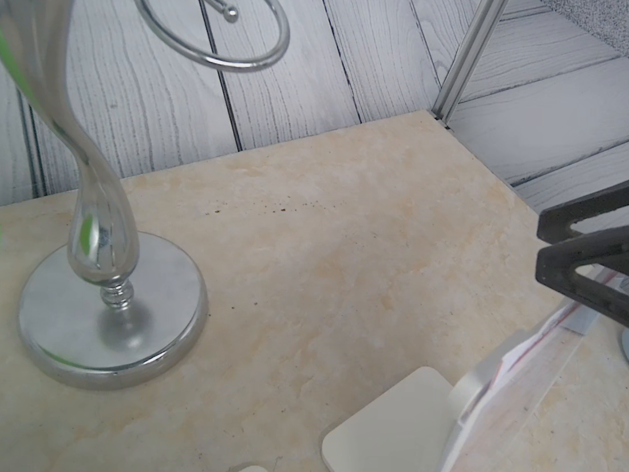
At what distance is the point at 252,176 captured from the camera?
1.667 feet

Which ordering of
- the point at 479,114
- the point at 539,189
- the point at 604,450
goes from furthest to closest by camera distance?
the point at 479,114
the point at 539,189
the point at 604,450

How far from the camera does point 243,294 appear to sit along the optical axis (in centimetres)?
39.4

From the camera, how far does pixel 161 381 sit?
1.055 feet

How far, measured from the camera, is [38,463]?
27.0 centimetres

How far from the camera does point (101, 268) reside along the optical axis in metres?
0.29

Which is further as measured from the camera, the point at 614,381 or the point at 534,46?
the point at 534,46

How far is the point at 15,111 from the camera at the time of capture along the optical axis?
1.198 feet

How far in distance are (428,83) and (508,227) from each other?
29.6 centimetres

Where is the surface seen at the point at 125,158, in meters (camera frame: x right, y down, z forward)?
(-0.214, -0.079, 0.456)

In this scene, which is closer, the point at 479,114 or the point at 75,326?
the point at 75,326

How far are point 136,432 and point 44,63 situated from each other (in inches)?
9.47

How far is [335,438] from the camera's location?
318 millimetres

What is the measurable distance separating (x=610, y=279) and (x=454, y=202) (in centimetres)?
43.2

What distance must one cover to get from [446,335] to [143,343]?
0.31 metres

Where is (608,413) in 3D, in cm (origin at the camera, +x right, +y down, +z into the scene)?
(33.3, 18.7, 40.1)

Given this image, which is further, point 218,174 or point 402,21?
point 402,21

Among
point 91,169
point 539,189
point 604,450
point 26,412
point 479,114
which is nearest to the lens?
point 91,169

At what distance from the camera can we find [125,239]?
0.956 ft

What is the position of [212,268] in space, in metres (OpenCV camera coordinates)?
(-0.106, 0.034, 0.406)

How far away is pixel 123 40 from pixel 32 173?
15.1 cm

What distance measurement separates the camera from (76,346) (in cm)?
30.5

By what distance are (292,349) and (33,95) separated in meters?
0.26
